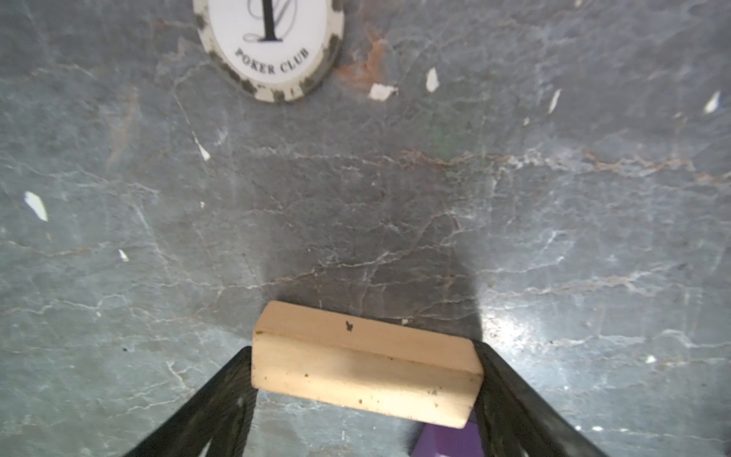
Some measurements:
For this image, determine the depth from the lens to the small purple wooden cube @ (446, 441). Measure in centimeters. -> approximately 9.8 cm
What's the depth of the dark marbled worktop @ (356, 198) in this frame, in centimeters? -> approximately 8.3 cm
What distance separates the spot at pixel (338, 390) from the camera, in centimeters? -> approximately 8.3 cm
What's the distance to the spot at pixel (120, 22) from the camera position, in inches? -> approximately 2.9 in
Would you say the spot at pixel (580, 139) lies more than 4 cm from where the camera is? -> yes
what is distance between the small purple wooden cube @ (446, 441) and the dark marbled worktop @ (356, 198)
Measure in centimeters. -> approximately 9.3 cm
